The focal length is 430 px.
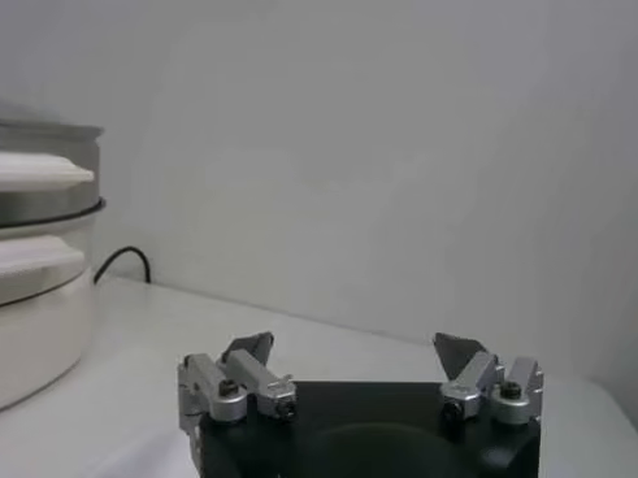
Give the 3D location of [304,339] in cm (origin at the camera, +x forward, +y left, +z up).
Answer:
(51.8, 1.7, -12.2)

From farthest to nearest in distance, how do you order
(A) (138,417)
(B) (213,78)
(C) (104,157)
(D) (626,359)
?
(C) (104,157)
(B) (213,78)
(D) (626,359)
(A) (138,417)

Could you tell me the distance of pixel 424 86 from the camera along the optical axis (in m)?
0.489

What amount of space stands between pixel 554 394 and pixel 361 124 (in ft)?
1.241

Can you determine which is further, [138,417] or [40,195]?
[138,417]

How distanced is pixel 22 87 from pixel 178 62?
275 mm

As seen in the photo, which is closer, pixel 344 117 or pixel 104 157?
pixel 344 117

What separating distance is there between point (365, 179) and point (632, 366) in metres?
0.385

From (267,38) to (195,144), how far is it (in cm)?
16.9

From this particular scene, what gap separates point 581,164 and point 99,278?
65.5 centimetres

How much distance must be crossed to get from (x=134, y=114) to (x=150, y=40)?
10.2cm

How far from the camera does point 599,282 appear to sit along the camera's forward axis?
1.554 feet

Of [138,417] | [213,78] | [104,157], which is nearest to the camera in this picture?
[138,417]

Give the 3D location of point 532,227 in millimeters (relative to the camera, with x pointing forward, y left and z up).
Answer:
(483, -247, 13)

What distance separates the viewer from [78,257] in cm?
32.4

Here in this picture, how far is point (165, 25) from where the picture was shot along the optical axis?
57.3 centimetres

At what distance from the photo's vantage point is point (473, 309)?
0.520 metres

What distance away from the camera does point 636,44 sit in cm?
42.3

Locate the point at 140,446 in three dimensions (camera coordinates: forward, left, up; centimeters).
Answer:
(31.6, 13.1, -15.3)

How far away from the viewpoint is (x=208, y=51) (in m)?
0.561

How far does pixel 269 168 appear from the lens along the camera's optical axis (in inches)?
22.13

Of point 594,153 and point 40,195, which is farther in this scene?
point 594,153

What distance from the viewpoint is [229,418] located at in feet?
0.473
